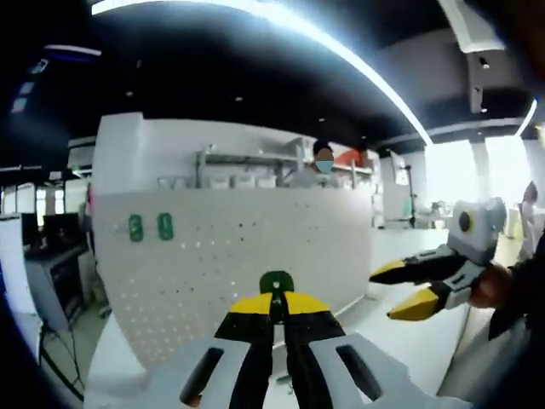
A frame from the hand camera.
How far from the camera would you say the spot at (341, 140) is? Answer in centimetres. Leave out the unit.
375.2
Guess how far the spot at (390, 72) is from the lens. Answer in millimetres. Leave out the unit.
1656
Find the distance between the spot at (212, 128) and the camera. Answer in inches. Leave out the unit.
100.3
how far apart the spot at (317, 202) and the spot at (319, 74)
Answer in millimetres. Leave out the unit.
2410
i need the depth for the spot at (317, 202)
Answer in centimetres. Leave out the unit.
41.0
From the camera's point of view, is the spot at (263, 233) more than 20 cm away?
Yes.
